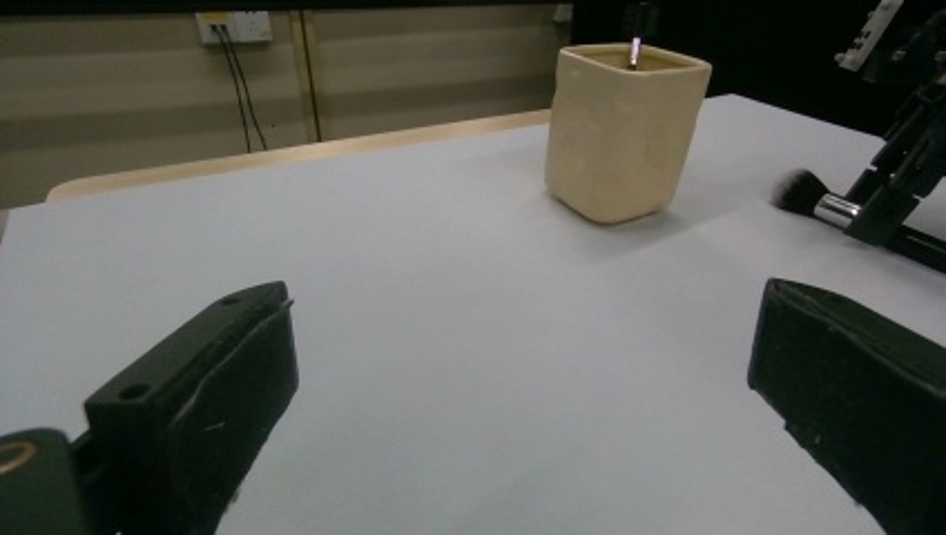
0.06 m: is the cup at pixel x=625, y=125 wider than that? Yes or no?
yes
